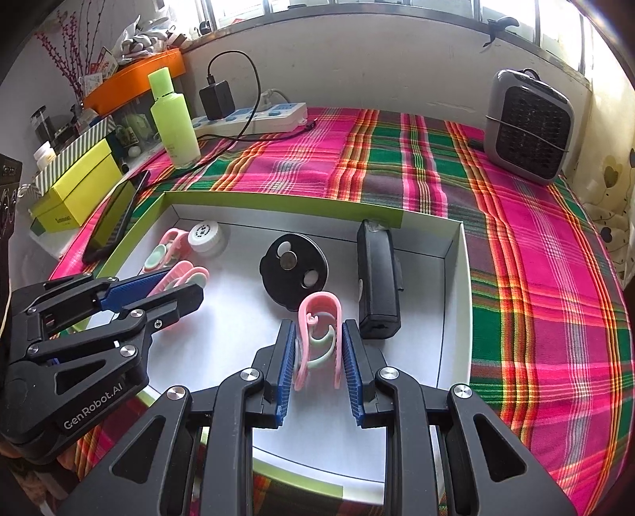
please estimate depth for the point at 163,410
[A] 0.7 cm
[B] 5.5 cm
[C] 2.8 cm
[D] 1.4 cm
B
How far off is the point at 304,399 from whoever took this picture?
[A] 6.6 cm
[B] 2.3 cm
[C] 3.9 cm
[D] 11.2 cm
D
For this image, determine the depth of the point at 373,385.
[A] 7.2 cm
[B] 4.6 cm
A
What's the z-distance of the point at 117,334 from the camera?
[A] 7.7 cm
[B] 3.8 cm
A
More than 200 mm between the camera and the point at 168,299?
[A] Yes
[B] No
B
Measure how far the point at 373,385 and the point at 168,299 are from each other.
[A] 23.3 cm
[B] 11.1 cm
B
